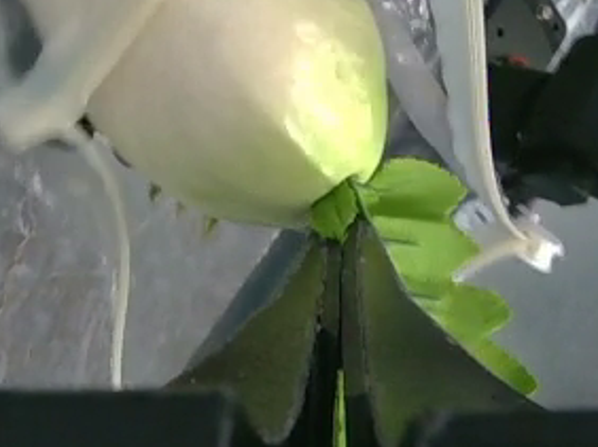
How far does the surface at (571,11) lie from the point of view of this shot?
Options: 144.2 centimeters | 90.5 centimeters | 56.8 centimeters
56.8 centimeters
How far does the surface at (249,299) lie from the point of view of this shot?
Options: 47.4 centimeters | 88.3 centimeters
47.4 centimeters
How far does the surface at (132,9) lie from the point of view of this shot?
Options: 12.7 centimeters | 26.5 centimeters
12.7 centimeters
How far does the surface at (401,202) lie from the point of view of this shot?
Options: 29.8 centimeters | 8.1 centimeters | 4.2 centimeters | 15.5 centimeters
15.5 centimeters
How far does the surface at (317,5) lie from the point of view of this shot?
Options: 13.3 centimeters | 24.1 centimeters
13.3 centimeters
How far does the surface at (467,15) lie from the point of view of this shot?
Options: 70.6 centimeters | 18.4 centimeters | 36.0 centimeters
18.4 centimeters
